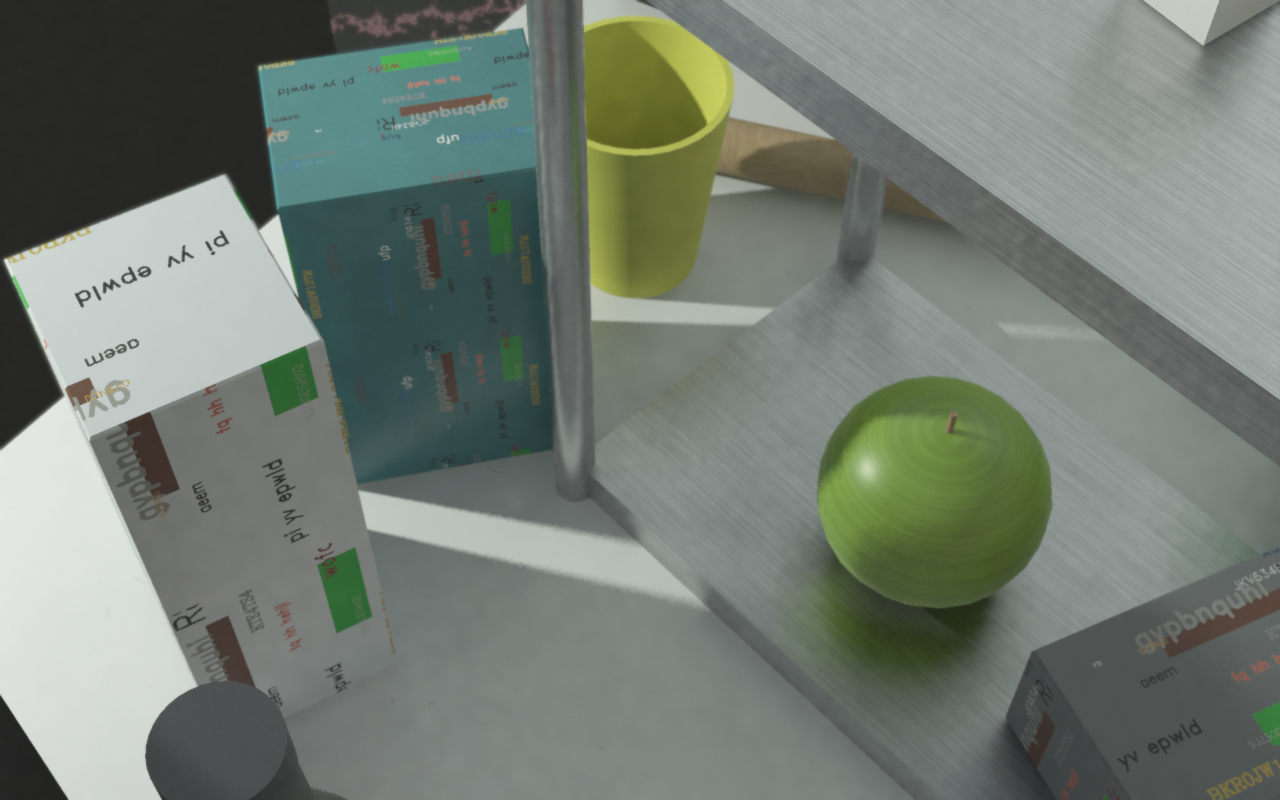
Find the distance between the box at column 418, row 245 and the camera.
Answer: About 58.3 cm.
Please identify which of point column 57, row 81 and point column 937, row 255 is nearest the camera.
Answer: Point column 937, row 255.
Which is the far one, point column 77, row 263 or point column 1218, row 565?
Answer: Point column 1218, row 565.
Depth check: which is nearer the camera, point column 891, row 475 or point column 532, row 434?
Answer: Point column 891, row 475.
